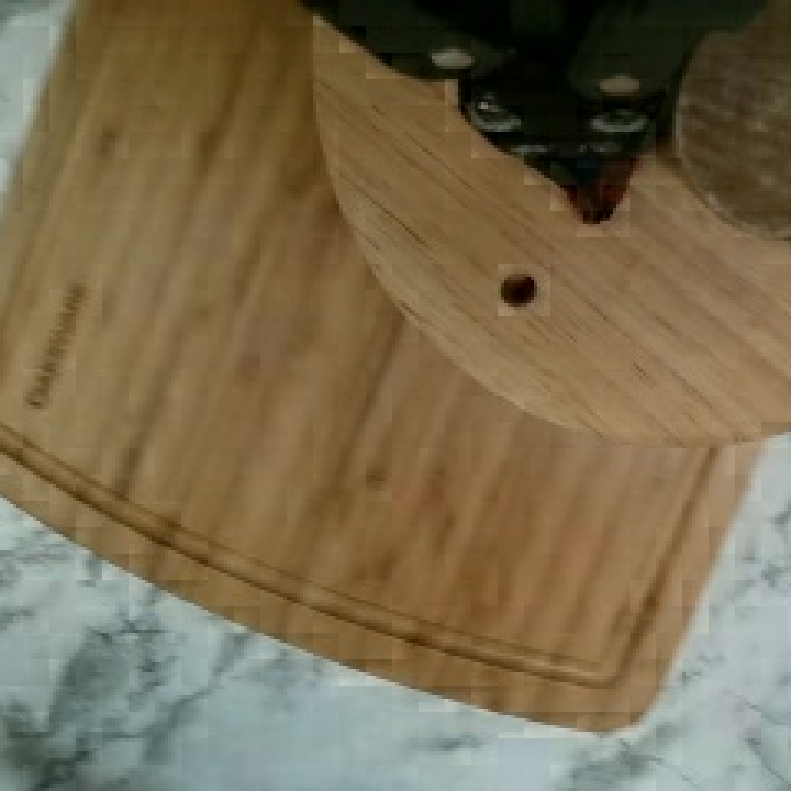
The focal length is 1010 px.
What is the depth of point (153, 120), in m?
0.373
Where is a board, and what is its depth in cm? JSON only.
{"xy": [205, 403], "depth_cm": 37.4}
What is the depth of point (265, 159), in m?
0.368
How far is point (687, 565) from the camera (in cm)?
35.6
